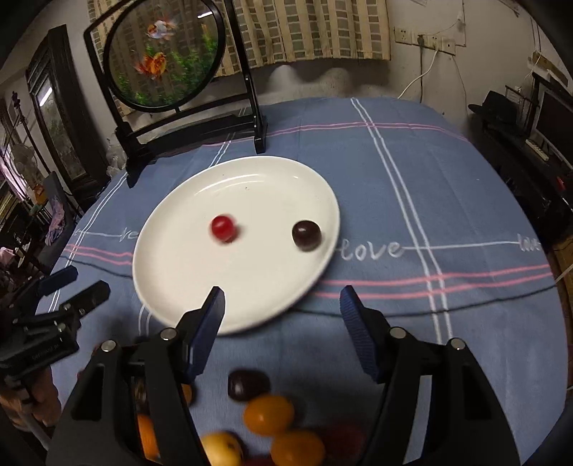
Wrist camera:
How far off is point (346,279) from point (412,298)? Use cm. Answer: 6.7cm
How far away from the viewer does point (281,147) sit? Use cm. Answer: 38.6cm
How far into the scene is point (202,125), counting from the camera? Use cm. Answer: 42.6cm
